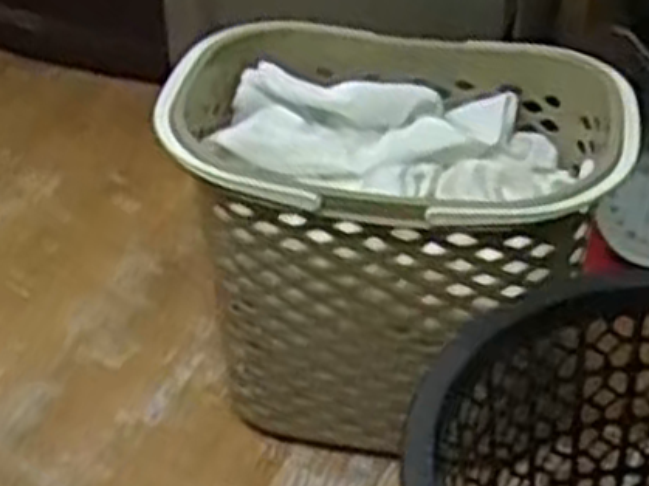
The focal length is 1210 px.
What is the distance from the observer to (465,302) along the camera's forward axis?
1.17m

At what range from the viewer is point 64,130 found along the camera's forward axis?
1946mm

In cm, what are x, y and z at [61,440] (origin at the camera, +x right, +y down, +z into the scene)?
(-29.1, 21.8, 136.5)

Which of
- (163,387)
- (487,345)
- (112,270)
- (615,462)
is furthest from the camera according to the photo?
(112,270)

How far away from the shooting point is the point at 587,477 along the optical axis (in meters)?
1.16

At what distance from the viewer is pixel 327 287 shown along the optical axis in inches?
46.91

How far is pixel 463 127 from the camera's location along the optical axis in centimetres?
134.6

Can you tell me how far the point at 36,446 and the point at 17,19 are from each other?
101.9 centimetres

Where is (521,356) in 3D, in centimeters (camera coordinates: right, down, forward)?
(17.6, 10.2, 107.2)

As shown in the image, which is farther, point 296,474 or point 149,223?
point 149,223

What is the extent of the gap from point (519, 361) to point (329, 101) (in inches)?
15.90

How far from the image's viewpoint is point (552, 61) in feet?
4.25

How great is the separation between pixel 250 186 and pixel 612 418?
40.4 cm

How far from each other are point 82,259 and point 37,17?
587mm

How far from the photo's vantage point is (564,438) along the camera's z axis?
1.13 m

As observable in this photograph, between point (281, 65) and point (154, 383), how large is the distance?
0.43 metres

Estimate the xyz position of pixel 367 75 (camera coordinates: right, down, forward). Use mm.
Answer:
(50, -195, 1391)

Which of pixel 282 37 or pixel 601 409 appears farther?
pixel 282 37

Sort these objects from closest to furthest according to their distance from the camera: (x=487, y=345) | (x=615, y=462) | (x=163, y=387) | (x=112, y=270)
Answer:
(x=487, y=345) → (x=615, y=462) → (x=163, y=387) → (x=112, y=270)

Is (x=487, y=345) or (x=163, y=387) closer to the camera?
(x=487, y=345)

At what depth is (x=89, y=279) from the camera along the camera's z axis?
1.62m

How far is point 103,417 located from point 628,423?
2.103 feet

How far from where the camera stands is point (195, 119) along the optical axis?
131.4 cm
